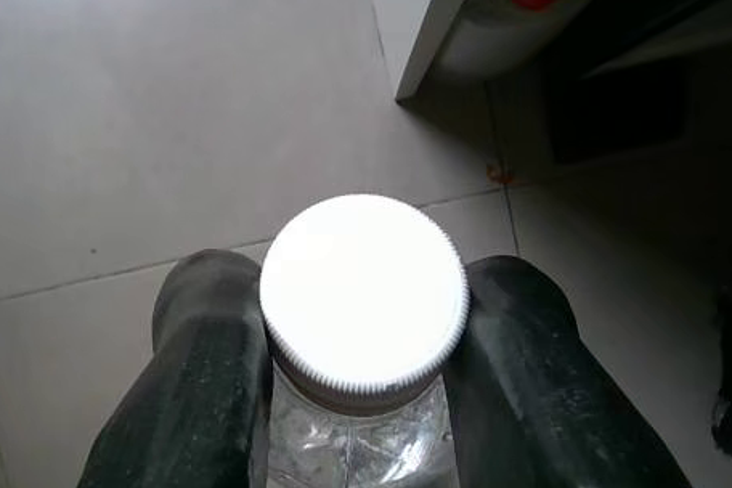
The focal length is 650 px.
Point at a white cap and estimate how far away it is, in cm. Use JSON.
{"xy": [365, 296], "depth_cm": 8.3}
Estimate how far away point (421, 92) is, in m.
0.61
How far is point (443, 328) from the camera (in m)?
0.08
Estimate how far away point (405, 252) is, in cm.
8.6
